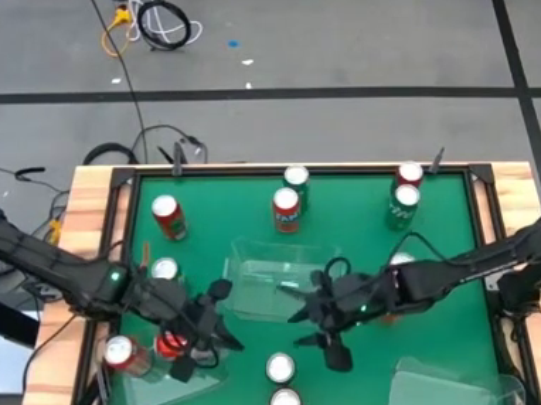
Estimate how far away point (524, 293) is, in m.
0.88
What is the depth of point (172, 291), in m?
0.68
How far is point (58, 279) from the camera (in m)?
0.85
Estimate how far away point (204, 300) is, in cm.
73.1
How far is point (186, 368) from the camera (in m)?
0.74
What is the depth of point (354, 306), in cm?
68.2
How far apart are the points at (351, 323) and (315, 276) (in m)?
0.11
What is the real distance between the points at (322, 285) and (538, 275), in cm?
38.3
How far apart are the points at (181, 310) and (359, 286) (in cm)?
29.9
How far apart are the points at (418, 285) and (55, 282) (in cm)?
66.0
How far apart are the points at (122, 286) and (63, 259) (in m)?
0.10
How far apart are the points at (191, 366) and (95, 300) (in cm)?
18.5
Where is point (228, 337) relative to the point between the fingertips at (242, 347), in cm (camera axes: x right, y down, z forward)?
-2.3, -2.2, -1.9
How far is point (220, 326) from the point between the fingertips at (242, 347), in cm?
6.7
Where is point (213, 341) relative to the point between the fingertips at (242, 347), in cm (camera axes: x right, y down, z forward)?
-4.5, -2.1, -4.5
